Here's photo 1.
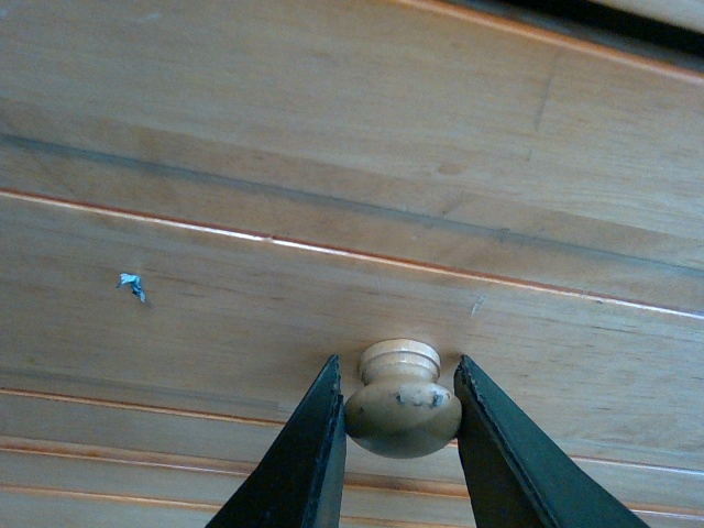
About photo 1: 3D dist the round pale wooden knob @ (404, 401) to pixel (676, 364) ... 0.070 m
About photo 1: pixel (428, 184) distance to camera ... 0.069 m
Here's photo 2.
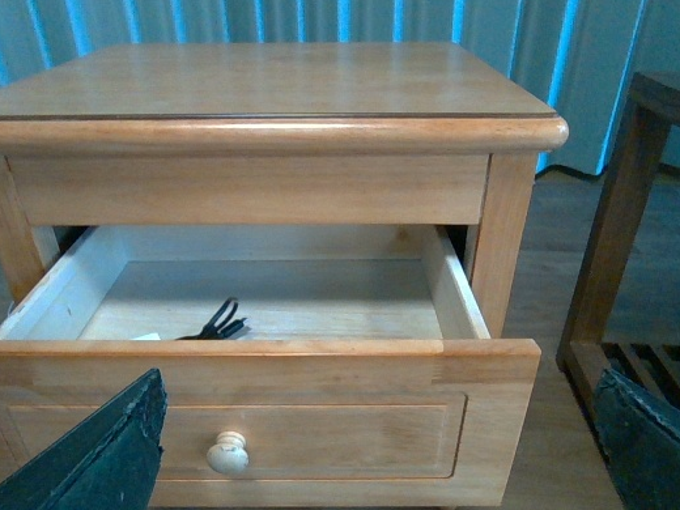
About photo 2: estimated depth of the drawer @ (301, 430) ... 0.325 m
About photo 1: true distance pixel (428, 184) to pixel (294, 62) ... 0.027 m
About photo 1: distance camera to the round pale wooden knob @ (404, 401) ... 0.083 m
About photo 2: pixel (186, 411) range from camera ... 0.315 m
